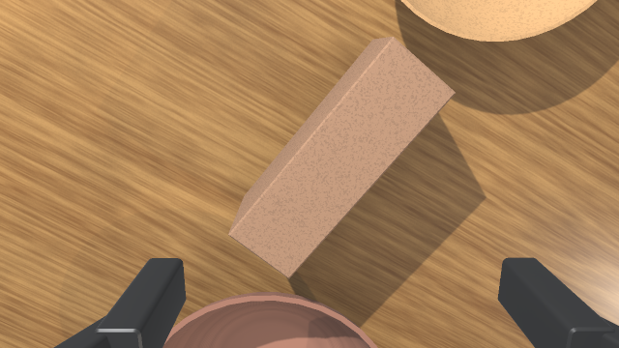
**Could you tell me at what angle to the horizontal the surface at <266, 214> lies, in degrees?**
0

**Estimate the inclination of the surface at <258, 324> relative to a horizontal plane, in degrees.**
2

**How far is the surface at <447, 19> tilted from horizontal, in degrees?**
55

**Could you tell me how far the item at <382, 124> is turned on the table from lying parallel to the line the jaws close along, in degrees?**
51

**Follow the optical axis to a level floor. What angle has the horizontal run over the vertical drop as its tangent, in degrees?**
16

